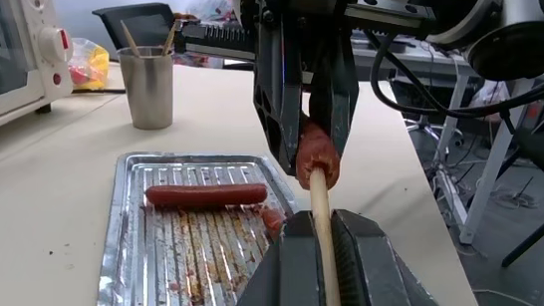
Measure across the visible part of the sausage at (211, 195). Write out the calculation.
Actual size ≈ 9.3 cm
Endpoints: (147, 197), (266, 195)
Size in pixels = √((266 − 147)² + (197 − 195)²) = 119 px
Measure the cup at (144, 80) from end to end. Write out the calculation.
Actual size ≈ 10.2 cm
Endpoints: (144, 47), (144, 129)
Size in pixels = 129 − 47 = 82 px
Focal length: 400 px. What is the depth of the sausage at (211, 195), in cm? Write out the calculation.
Depth = focal length × actual size / size in pixels = 400 × 9.3 / 119 = 31.3 cm
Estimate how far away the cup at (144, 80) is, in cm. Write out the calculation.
Depth = focal length × actual size / size in pixels = 400 × 10.2 / 82 = 49.8 cm
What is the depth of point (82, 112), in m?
0.524
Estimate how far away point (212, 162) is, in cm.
39.3
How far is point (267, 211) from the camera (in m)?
0.294
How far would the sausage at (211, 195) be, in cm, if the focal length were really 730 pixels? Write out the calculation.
Depth = focal length × actual size / size in pixels = 730 × 9.3 / 119 = 57.1 cm
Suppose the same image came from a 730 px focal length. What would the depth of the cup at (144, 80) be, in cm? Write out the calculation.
Depth = focal length × actual size / size in pixels = 730 × 10.2 / 82 = 90.8 cm
